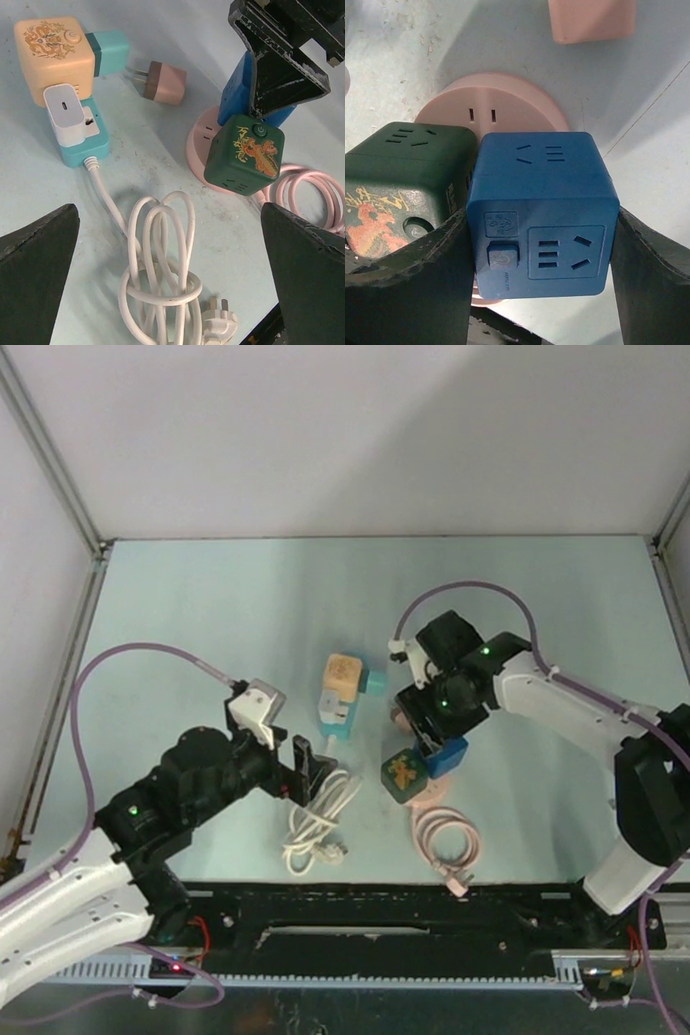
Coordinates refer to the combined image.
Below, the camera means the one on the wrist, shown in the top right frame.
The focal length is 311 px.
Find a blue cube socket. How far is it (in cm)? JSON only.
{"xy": [543, 202], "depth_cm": 11.4}
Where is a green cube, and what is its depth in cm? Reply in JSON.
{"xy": [399, 187], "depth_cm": 13.0}
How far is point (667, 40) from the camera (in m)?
0.168
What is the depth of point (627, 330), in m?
0.111
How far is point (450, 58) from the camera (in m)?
0.187
